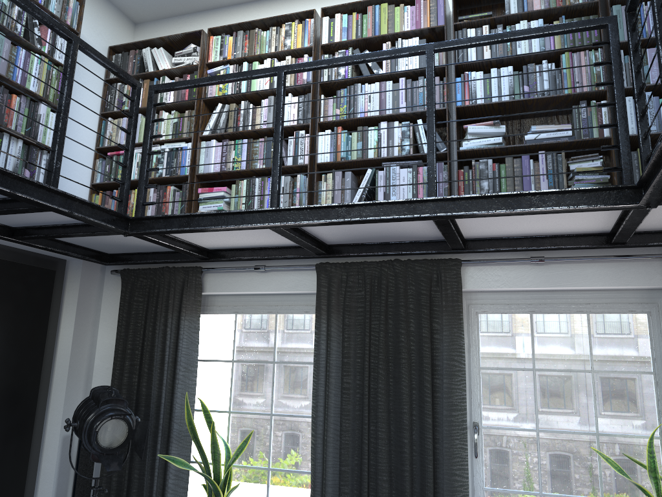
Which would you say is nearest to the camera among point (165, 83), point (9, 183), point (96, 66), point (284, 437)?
point (9, 183)

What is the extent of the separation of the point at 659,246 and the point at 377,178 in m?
1.65

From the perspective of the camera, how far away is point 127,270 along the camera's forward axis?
167 inches

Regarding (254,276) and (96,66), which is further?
(96,66)

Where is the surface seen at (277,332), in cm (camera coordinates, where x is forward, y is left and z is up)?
(399, 38, -75)

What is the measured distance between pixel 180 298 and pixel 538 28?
2828 mm

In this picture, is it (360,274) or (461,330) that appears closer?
(461,330)

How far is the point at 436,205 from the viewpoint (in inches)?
108

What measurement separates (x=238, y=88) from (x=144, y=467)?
2676mm

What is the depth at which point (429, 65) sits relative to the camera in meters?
2.92

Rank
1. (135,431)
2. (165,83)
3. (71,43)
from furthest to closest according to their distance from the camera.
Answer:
(165,83) → (135,431) → (71,43)

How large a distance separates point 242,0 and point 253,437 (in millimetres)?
3301

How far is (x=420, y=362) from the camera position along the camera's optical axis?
133 inches

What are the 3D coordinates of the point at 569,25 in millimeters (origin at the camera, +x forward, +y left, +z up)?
(2728, -1138, 951)

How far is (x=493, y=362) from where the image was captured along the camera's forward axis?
3.50 metres

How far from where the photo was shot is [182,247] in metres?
3.80

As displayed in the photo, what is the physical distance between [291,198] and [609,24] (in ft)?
6.69

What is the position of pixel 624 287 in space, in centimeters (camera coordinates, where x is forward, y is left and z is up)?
(327, -168, -35)

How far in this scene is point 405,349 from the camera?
3422mm

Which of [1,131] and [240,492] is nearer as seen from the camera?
[1,131]

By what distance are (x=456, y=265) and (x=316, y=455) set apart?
4.71 feet

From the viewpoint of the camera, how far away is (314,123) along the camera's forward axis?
3876 mm

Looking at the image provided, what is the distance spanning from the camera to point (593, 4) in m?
3.40
